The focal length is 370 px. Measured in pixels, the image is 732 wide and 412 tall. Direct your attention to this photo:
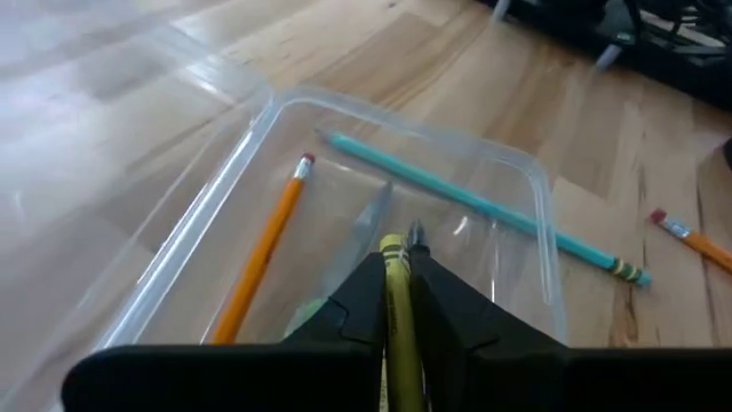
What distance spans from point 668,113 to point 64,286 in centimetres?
42.1

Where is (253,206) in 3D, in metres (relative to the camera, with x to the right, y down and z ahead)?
(-0.054, -0.001, 0.173)

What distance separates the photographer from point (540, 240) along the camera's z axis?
0.195 m

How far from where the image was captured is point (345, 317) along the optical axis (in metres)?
0.067

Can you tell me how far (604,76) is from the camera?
13.04 inches

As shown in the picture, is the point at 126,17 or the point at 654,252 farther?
the point at 126,17

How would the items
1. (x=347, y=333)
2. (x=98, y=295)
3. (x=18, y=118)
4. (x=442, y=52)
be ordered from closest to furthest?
(x=347, y=333), (x=98, y=295), (x=18, y=118), (x=442, y=52)

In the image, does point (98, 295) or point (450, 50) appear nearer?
point (98, 295)

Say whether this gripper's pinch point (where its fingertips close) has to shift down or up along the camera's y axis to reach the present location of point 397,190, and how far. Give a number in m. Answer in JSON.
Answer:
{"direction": "up", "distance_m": 0.029}

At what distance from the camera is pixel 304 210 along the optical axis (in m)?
0.177

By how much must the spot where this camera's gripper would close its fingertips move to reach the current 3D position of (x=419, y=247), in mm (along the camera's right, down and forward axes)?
(12, -2, 56)

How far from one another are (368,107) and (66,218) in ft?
0.543

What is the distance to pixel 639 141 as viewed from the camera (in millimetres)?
274

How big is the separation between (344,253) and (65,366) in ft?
0.345

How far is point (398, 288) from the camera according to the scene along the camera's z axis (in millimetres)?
99

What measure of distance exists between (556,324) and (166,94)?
0.234 metres

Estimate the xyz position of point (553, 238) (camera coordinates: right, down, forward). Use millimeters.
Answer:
(98, 16, 197)

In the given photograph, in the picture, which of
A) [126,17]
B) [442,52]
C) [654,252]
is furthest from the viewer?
[442,52]

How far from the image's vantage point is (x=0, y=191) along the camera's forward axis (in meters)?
0.153

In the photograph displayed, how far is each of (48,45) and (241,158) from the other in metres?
0.141

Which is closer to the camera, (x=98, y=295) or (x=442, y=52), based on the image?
(x=98, y=295)

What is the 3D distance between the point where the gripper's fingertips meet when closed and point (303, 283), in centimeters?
5.9

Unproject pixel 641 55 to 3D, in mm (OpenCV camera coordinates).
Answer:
(245, -139, 330)

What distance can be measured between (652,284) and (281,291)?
187 millimetres

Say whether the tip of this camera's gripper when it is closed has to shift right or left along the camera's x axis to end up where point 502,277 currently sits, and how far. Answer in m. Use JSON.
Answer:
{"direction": "right", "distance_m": 0.053}

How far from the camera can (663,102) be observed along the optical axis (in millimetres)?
322

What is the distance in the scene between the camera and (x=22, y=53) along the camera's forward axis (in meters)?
0.205
